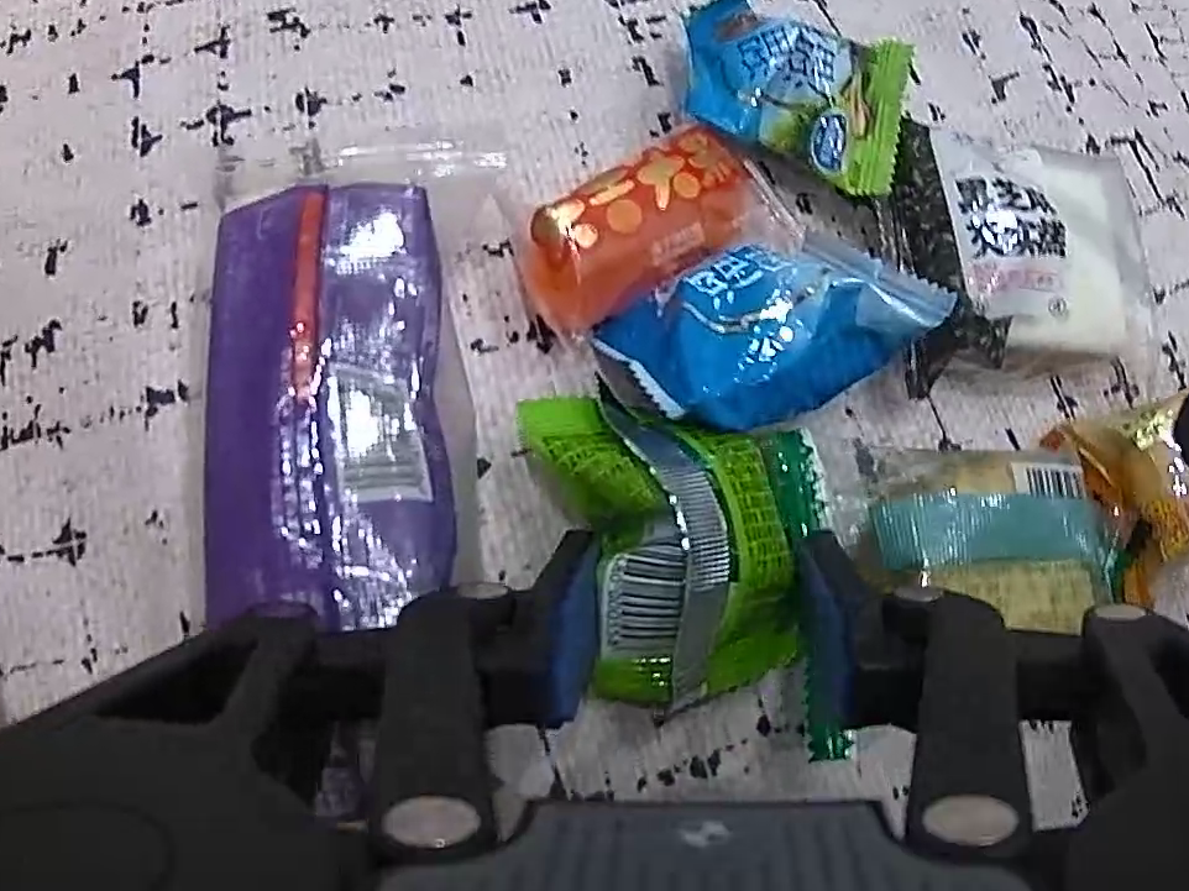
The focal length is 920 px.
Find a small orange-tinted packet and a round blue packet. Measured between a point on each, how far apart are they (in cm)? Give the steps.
Small orange-tinted packet: pixel (648, 219), depth ≈ 17.4 cm
Round blue packet: pixel (758, 336), depth ≈ 16.4 cm
Difference across the image ≈ 3.0 cm
Depth difference = 17.4 - 16.4 = 1.0 cm
Distance = sqrt(difference across the image^2 + depth difference^2) = sqrt(3.0^2 + 1.0^2) = 3.2 cm
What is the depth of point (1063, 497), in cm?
16.8
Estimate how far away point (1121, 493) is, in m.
0.181
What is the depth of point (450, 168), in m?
0.190
